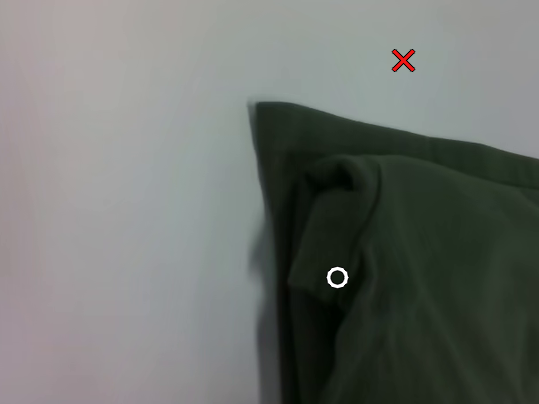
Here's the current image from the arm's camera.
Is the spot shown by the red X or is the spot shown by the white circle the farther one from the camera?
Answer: The spot shown by the red X.
